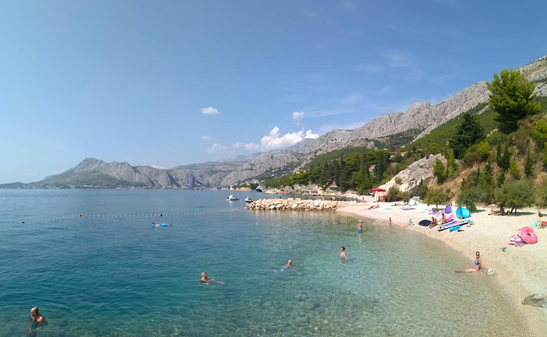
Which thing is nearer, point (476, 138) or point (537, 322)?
point (537, 322)

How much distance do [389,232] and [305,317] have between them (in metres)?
22.7

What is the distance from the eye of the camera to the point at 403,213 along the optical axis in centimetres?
4412

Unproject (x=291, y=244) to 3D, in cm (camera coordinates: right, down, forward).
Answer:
(176, 724, 2675)

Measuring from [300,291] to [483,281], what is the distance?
10072 millimetres

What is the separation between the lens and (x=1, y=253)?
24.5 meters

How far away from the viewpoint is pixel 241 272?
60.1 ft

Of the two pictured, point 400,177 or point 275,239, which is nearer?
point 275,239

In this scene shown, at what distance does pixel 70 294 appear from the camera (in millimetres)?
14969

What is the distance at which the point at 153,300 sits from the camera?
14047 mm

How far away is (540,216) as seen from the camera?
2417 centimetres

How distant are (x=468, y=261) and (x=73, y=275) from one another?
26.6 m

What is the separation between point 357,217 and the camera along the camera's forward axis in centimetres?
4612

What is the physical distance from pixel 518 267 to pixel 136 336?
64.8 feet

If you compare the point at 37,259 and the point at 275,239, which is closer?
the point at 37,259

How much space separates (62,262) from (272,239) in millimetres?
18159

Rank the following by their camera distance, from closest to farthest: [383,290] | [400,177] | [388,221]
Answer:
[383,290] < [388,221] < [400,177]

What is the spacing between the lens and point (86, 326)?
11.5 m

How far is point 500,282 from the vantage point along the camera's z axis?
1482cm

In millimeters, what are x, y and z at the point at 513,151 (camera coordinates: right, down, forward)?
(34109, -2421, 39625)

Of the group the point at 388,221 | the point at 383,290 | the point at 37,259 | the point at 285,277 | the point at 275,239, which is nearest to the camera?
the point at 383,290

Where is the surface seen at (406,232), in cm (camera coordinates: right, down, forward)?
(1486, 714, 3122)

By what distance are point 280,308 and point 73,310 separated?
9675 millimetres
